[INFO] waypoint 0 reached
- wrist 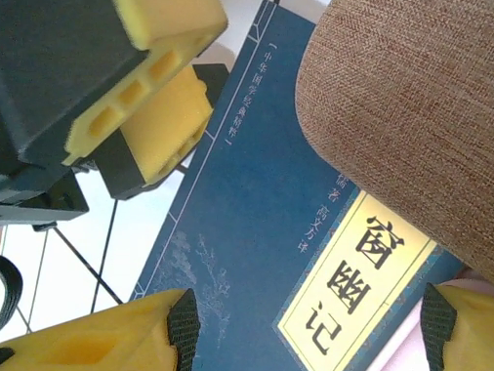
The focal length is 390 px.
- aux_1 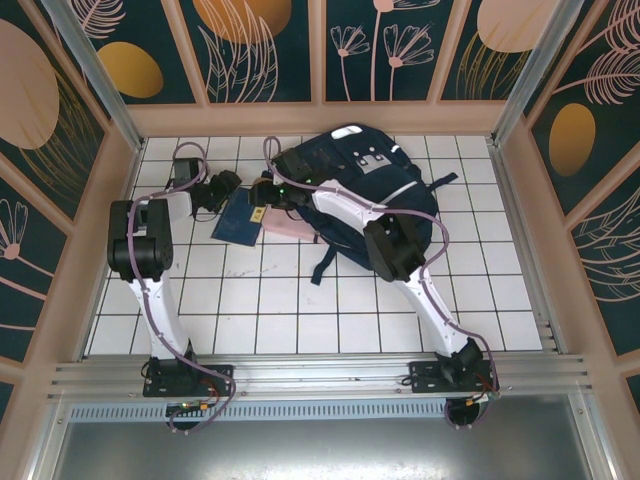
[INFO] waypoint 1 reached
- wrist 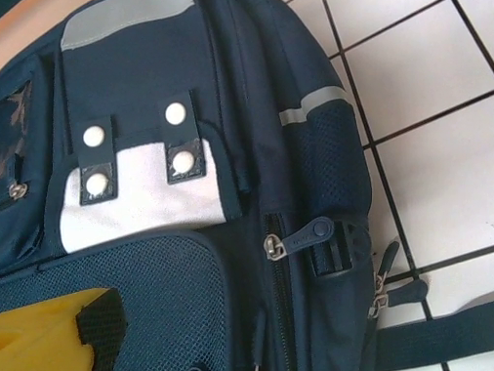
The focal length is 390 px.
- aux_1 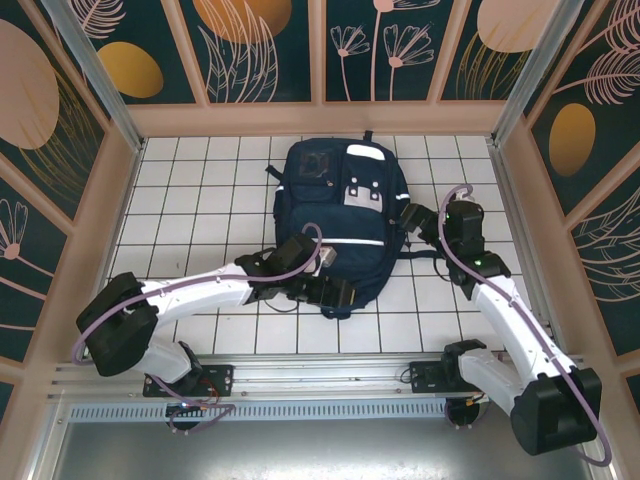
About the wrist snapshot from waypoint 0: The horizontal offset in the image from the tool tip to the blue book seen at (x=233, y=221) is 32 mm to the left.
